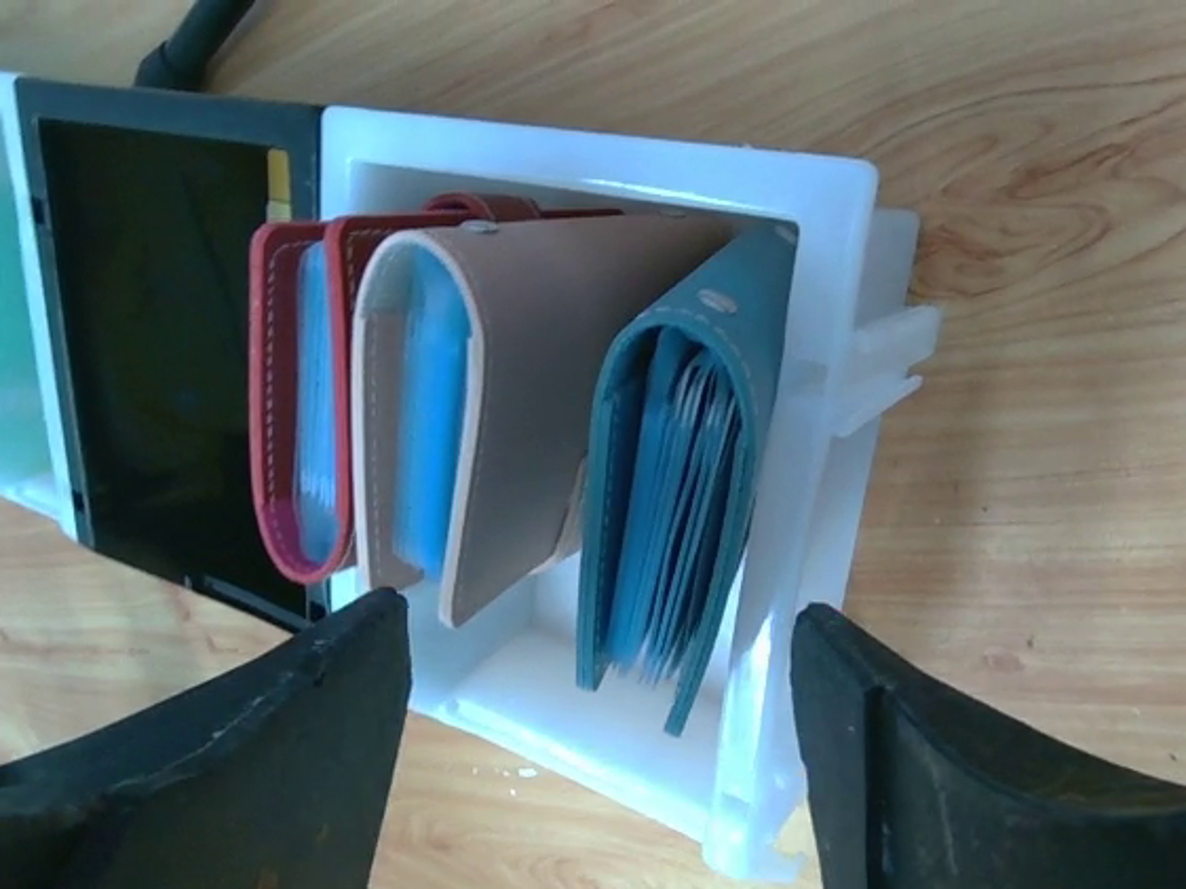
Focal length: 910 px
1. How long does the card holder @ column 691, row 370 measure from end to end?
The estimate for the length of the card holder @ column 691, row 370 is 0.075 meters.
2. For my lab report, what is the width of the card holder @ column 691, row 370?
The span of the card holder @ column 691, row 370 from edge to edge is 0.026 meters.
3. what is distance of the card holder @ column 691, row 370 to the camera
The card holder @ column 691, row 370 has a depth from the camera of 0.139 meters.
